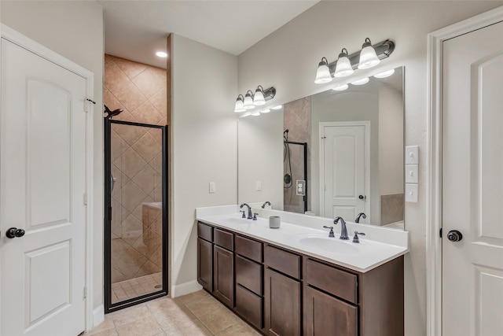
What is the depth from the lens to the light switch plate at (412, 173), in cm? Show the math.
Edges: (411, 164), (411, 183)
Physical size parallel to the image plane ≈ 12.5 cm
Size in pixels = 183 − 164 = 19 px
Focal length ≈ 250 px
Depth = focal length × physical size / size in pixels = 250 × 12.5 / 19 = 164.5 cm
